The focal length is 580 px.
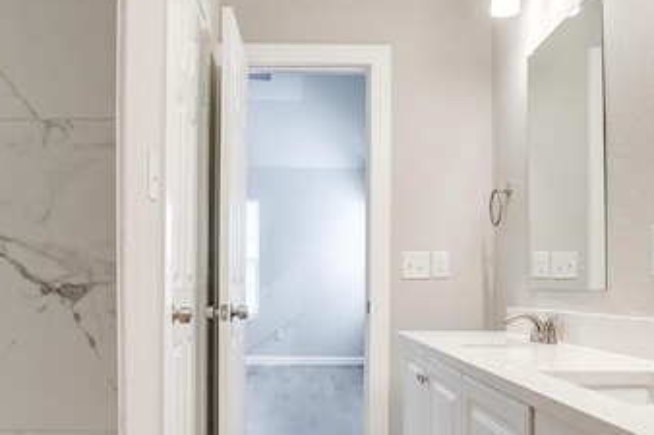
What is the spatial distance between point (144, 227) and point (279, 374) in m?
5.44

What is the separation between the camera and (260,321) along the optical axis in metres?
7.06

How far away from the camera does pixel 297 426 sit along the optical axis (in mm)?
3918

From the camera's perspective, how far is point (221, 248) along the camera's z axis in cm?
195

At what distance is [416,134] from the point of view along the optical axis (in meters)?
2.57

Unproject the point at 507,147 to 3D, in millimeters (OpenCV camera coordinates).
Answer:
(724, -267, 2450)

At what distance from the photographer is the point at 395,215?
2.51 m

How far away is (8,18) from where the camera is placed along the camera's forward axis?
0.82m

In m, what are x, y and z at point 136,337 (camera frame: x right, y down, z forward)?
(-0.40, 0.25, 1.15)

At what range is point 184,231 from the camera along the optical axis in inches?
70.8

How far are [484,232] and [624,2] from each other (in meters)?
1.08

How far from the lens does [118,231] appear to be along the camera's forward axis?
80 centimetres

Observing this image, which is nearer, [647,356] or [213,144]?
[647,356]

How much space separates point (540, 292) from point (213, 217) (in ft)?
4.23

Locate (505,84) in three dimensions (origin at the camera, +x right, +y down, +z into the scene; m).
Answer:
(0.72, -0.53, 2.49)

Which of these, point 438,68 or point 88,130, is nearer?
point 88,130

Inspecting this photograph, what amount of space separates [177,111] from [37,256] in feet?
3.23

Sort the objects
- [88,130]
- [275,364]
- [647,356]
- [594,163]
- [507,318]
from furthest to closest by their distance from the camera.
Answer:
1. [275,364]
2. [507,318]
3. [594,163]
4. [647,356]
5. [88,130]

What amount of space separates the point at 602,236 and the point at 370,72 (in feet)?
4.12

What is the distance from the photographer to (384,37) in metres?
2.61

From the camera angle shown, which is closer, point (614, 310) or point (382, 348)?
point (614, 310)

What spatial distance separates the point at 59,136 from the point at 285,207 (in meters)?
6.35

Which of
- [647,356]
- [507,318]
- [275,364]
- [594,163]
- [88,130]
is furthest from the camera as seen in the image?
[275,364]
